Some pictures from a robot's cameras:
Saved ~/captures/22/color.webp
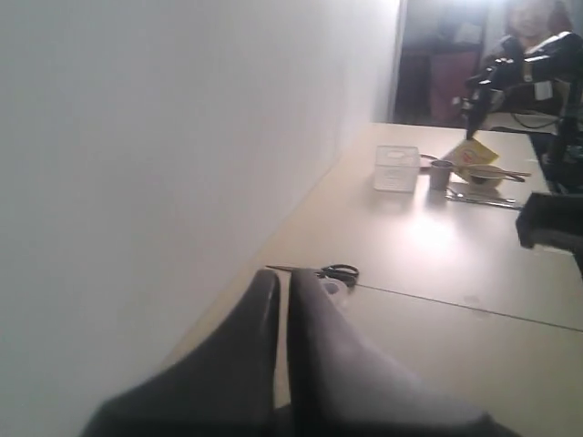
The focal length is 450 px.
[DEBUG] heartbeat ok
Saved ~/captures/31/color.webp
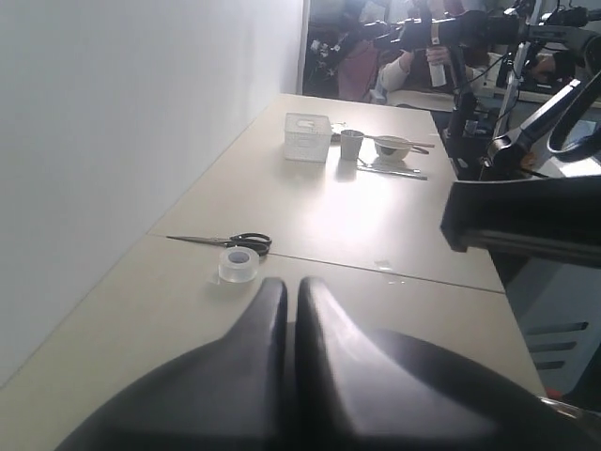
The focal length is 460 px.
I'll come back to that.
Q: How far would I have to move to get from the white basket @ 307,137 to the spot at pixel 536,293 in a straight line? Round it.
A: I get 71 cm.
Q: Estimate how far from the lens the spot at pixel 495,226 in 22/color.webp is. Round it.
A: Approximately 111 cm.
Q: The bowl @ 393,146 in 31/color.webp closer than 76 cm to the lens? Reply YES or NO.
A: NO
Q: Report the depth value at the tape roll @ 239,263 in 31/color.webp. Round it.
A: I'd estimate 78 cm.
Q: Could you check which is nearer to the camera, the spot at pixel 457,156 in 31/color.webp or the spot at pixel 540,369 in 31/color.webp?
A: The spot at pixel 540,369 in 31/color.webp is the nearer one.
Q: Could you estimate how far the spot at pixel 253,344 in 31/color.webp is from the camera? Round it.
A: The camera is 8 cm from the spot at pixel 253,344 in 31/color.webp.
